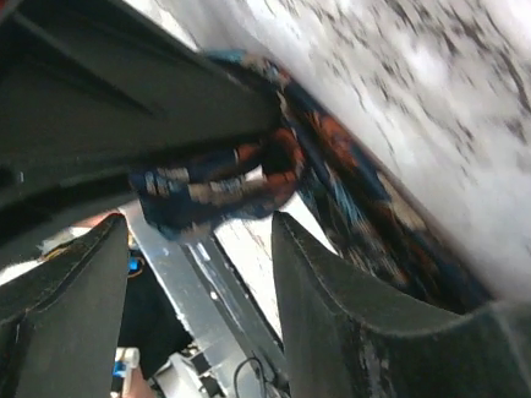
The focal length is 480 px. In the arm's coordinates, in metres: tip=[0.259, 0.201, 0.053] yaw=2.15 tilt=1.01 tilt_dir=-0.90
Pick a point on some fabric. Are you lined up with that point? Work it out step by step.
Fabric: pixel (311, 157)
Going straight down, the gripper lands at: (199, 222)
Offset right in the picture ≈ 0.006 m
Offset up in the picture ≈ 0.013 m
Picture right, in the arm's axes = (cos(yaw), sin(yaw)) = (cos(2.15), sin(2.15)) = (-0.547, 0.837)
Picture up, in the arm's axes = (-sin(yaw), cos(yaw)) = (-0.837, -0.547)
Move = offset right × picture right + offset up × picture up = 0.006 × (-0.547, 0.837) + 0.013 × (-0.837, -0.547) = (-0.014, -0.002) m
New position = tip + move = (0.259, 0.201) + (-0.014, -0.002) = (0.245, 0.199) m
Length of the move = √((-0.014)² + (-0.002)²) = 0.014 m
Lined up (within 0.02 m)? 0.014 < 0.02, so yes
